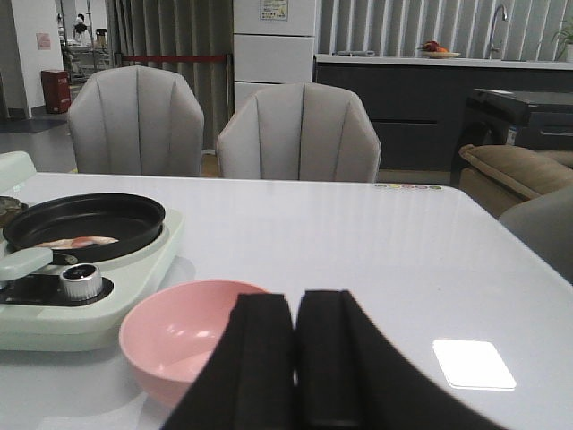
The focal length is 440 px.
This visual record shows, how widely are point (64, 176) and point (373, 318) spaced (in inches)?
27.84

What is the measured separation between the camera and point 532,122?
1643 millimetres

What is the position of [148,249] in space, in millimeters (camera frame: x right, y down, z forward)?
(-141, 46, 458)

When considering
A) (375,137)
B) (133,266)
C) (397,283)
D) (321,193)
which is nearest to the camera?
(133,266)

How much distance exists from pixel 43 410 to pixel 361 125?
1070mm

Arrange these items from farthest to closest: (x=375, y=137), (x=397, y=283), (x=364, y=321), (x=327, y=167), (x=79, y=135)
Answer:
1. (x=79, y=135)
2. (x=327, y=167)
3. (x=375, y=137)
4. (x=397, y=283)
5. (x=364, y=321)

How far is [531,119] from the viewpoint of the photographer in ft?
5.386

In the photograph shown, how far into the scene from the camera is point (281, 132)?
135.0 cm

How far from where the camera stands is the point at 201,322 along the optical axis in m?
0.389

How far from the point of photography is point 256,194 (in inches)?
32.64

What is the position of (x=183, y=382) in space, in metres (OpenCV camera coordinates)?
(-0.063, 0.110, 0.275)

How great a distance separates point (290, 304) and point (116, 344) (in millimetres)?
179

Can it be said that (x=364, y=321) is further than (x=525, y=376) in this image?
No

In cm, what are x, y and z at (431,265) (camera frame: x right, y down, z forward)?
(19.4, 8.1, 58.5)

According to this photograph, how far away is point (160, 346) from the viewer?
36.3 centimetres

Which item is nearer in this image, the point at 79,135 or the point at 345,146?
the point at 345,146

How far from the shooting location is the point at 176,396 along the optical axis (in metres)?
0.280

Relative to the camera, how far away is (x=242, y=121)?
4.279ft

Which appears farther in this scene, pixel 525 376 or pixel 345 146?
pixel 345 146

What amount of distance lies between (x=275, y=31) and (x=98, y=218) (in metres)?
2.810

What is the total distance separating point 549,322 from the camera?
474 millimetres

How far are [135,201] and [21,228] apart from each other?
126 millimetres

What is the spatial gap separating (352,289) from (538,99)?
1.623 m
